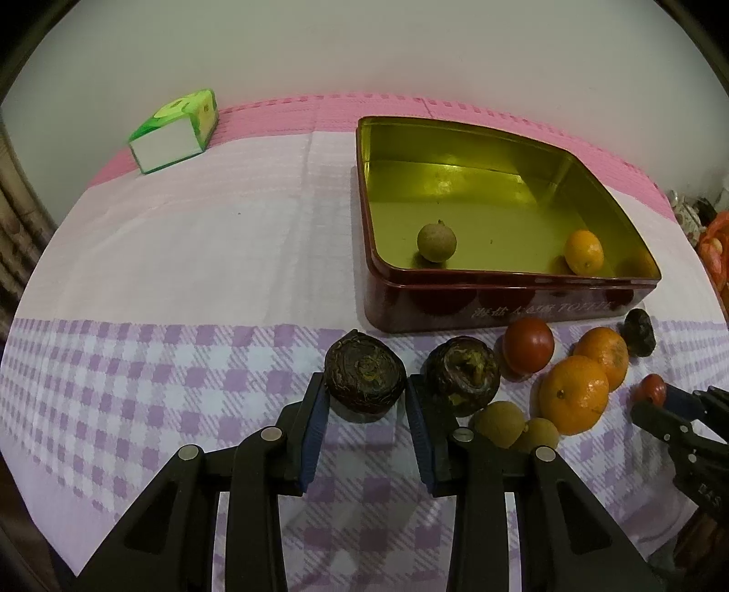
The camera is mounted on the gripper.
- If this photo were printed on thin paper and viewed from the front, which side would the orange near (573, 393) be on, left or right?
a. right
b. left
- a
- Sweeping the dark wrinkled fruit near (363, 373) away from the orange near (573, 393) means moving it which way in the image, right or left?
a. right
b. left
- b
